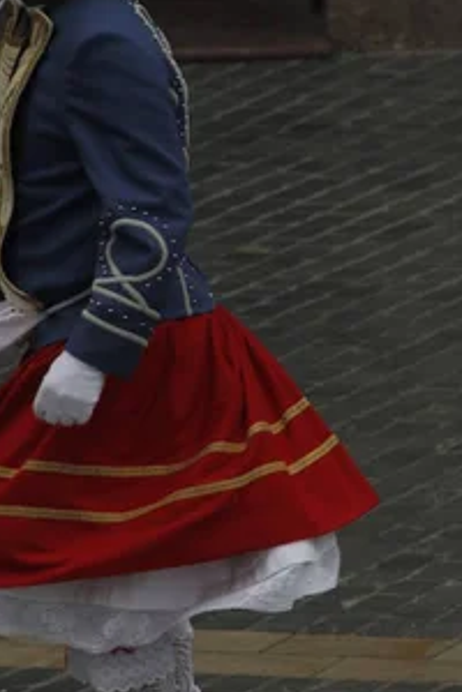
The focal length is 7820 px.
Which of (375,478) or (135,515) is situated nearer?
(135,515)

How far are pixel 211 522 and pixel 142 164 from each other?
641 mm

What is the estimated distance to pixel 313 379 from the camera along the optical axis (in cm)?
2064

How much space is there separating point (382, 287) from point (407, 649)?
5.95 m

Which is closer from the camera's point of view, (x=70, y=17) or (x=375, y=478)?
(x=70, y=17)

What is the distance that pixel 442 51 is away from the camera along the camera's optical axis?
27.9m

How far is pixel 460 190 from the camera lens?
2425cm

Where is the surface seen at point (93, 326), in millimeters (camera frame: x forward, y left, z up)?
(12837, 226, 32)

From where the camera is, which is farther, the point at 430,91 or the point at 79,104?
the point at 430,91

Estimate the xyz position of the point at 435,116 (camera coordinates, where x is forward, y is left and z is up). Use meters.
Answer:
(26.09, -0.68, 0.77)

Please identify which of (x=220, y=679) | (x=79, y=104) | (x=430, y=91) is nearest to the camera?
(x=79, y=104)

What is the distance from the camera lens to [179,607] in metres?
13.3

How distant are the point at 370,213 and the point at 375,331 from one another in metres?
2.40

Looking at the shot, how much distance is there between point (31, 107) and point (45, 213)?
0.18m

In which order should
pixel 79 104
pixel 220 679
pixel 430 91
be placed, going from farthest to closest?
pixel 430 91 > pixel 220 679 > pixel 79 104

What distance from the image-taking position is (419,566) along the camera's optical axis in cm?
1764

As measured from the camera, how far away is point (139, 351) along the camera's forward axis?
12915 millimetres

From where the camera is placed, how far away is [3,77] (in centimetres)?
1340

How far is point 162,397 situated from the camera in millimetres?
13219

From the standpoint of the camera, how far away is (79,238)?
13.3m

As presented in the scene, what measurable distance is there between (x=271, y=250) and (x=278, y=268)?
0.38 metres

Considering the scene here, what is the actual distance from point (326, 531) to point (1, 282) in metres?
0.73

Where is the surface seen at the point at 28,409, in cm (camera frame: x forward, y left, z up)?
(1328, 34, -11)
